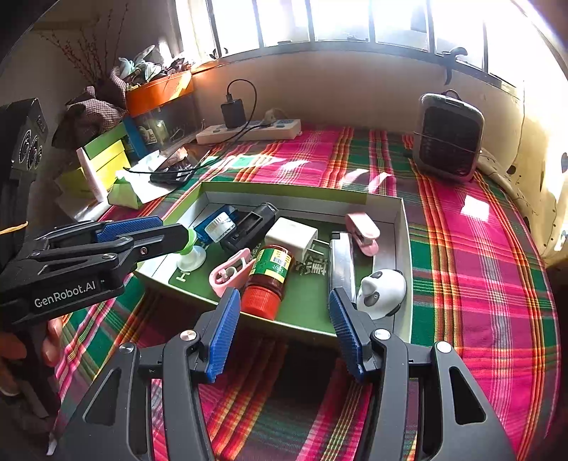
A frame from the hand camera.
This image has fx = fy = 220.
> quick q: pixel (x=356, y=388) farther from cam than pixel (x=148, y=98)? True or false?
false
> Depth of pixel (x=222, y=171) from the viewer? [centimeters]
35.9
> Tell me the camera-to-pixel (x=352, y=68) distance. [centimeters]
36.7
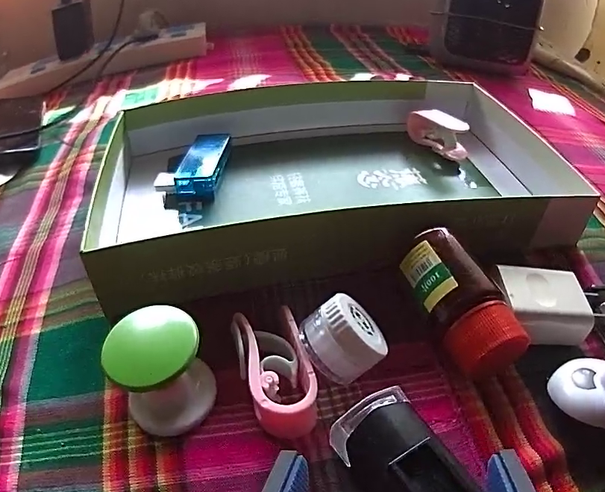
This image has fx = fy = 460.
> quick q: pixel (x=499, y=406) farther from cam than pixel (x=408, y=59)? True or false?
false
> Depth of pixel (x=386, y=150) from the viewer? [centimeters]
29.1
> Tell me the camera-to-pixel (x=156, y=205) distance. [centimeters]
24.6
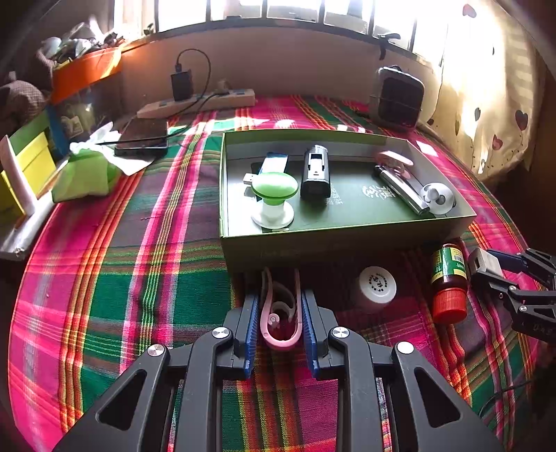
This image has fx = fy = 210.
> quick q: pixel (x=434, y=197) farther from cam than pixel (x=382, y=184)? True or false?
false
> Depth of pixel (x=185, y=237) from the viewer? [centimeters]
15.7
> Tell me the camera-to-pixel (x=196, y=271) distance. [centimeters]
13.8
